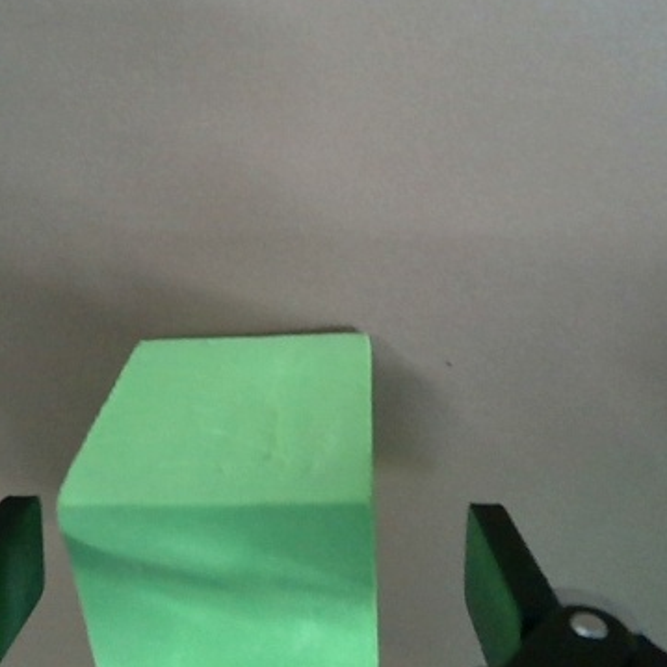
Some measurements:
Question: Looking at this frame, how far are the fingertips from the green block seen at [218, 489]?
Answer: Approx. 4.3 cm.

